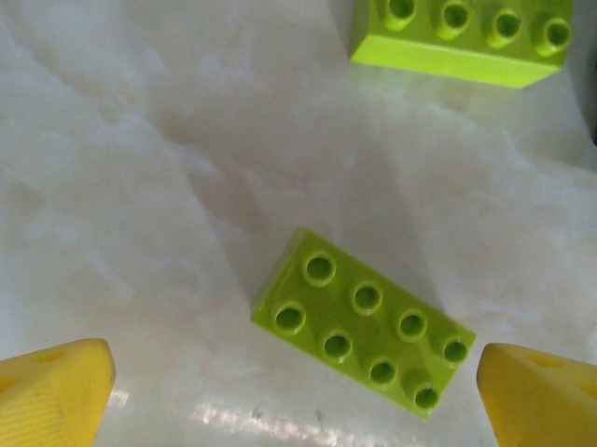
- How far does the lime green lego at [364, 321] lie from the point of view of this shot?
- Maybe 107 mm.
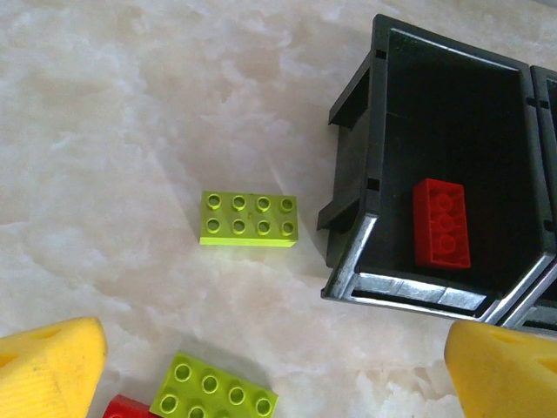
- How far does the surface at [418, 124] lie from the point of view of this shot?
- Maybe 301 mm.
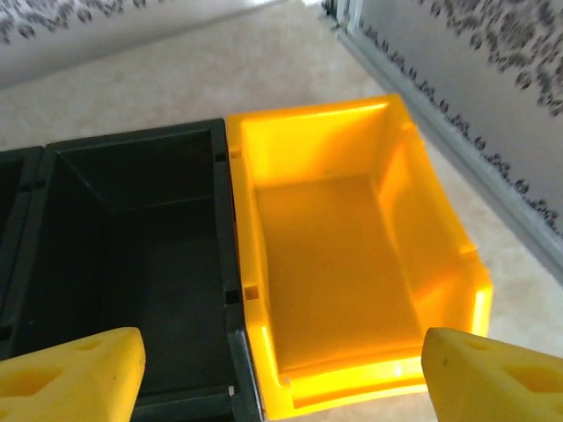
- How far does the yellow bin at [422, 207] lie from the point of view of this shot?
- Maybe 209 mm.
